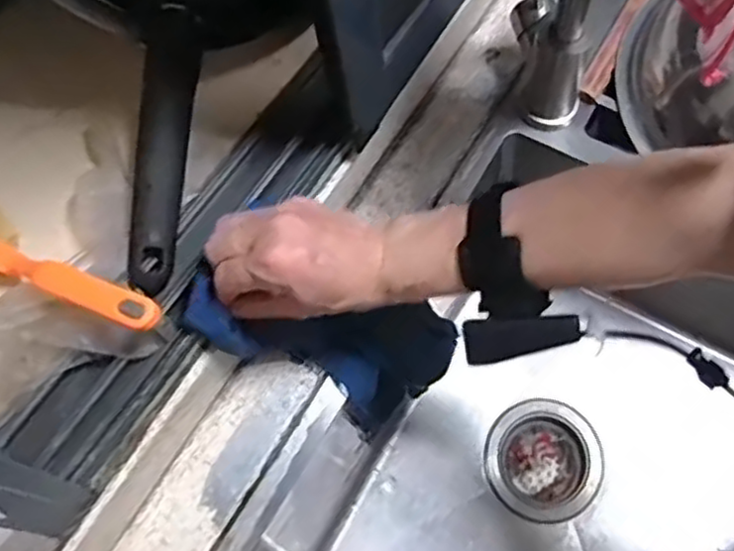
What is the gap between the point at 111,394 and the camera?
462mm

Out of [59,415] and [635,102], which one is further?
[635,102]

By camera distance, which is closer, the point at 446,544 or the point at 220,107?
the point at 220,107

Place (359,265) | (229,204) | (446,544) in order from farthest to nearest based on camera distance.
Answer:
(446,544) > (229,204) > (359,265)

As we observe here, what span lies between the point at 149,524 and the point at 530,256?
299 mm

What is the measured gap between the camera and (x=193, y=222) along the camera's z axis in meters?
0.509

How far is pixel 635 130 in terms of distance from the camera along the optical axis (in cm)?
58.5

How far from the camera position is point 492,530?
25.70 inches

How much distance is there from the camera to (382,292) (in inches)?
16.85

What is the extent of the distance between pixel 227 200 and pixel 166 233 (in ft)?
0.158

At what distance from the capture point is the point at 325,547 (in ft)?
2.138

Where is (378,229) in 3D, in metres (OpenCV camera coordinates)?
(0.009, -0.029, 0.437)

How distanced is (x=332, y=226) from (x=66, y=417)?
19.0cm

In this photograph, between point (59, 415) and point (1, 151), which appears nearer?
point (59, 415)

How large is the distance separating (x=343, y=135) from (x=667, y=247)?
0.261 metres

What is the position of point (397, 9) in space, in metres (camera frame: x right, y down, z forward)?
(0.023, -0.189, 0.495)

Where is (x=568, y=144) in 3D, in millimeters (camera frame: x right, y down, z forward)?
(175, -114, 595)

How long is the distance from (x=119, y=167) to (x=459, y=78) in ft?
0.932

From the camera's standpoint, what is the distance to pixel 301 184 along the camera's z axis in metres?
0.529

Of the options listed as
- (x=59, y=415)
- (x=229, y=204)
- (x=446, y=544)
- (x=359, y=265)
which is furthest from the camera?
(x=446, y=544)

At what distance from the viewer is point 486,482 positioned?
671 mm

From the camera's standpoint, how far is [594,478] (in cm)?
65.7

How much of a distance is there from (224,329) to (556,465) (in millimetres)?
388
